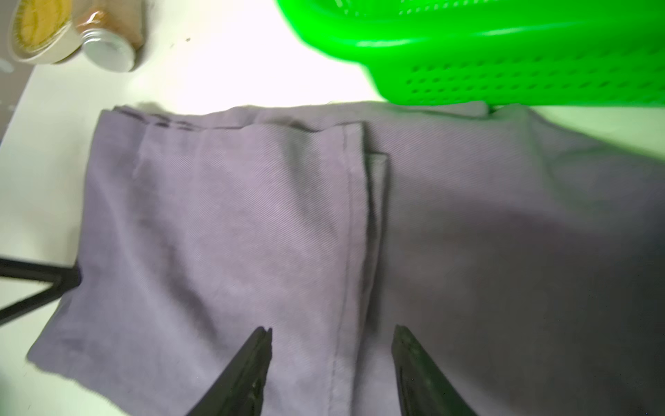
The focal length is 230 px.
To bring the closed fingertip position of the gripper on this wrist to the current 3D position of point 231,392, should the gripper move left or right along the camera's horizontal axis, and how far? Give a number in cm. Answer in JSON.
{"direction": "left", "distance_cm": 2.7}

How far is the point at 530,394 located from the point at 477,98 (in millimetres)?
149

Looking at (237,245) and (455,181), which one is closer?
(455,181)

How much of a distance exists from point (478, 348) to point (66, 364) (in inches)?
13.10

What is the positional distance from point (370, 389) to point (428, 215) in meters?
0.10

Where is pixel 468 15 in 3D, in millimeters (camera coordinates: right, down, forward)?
(45, -57, 75)

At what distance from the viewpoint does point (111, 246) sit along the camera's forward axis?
0.21 m

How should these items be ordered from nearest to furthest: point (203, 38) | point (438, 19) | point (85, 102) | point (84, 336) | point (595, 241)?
point (438, 19) → point (595, 241) → point (84, 336) → point (203, 38) → point (85, 102)

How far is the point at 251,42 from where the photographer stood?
23.4 centimetres

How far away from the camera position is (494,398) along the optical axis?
4.69 inches

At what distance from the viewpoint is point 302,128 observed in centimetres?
18.1

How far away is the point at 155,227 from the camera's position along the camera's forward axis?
0.636 feet

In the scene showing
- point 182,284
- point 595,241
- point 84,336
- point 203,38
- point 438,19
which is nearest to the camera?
point 438,19

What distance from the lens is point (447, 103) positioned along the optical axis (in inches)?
5.75

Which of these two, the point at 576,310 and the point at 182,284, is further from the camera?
the point at 182,284

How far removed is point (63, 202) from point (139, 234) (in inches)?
7.11

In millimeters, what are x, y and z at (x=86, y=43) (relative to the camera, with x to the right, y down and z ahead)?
(-256, -159, 244)

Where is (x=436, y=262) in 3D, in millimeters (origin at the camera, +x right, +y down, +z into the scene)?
(63, 31, 138)

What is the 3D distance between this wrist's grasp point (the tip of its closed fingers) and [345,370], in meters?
0.06

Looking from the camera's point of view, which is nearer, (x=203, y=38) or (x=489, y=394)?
(x=489, y=394)

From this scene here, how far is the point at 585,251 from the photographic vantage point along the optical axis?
0.389 ft

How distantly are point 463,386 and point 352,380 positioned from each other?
2.34 inches

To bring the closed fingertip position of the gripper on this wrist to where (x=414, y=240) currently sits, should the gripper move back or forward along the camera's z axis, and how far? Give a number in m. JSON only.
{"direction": "forward", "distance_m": 0.047}

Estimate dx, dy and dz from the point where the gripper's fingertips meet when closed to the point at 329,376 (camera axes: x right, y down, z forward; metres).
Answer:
(-0.001, 0.046, 0.046)

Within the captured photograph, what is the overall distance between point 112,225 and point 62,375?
0.428 feet

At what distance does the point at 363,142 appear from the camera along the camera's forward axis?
0.15 metres

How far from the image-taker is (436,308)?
0.13 m
